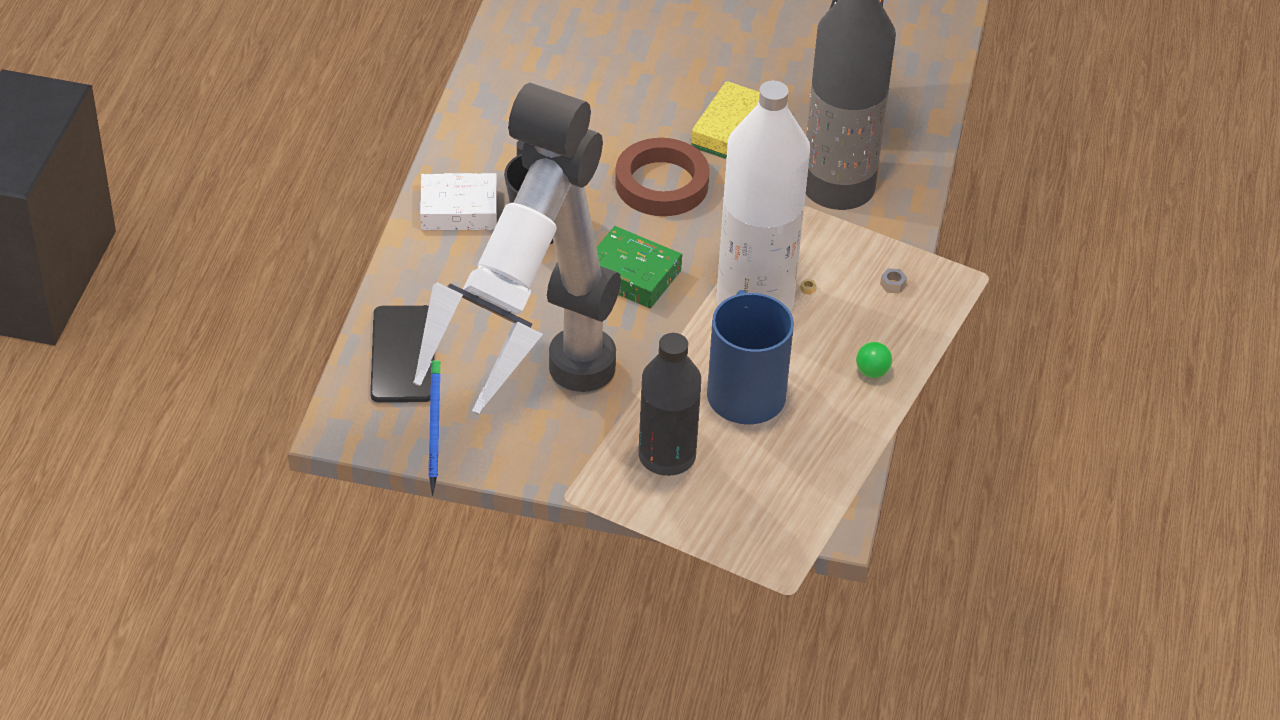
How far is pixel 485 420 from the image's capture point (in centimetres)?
277.4

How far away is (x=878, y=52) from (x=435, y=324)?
26.79 inches

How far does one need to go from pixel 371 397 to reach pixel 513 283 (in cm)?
38.4

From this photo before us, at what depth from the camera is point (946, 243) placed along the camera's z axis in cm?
412.9

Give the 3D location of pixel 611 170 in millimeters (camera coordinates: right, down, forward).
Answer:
(-34, -224, 3051)

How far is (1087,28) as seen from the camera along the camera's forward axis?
4.510 metres

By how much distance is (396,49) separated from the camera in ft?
14.484

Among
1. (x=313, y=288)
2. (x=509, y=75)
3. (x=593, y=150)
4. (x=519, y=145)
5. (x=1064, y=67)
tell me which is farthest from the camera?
(x=1064, y=67)

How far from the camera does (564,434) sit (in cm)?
276.4

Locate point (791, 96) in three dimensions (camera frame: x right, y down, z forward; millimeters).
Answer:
(185, -322, 3152)

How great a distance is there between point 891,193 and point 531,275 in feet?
2.311

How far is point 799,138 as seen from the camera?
2.719 meters

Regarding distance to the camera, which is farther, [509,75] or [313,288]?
[313,288]

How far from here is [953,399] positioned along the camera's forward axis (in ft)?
12.787

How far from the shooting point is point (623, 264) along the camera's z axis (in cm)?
290.3

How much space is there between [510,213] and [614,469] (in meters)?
0.380

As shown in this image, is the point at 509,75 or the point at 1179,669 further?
the point at 1179,669
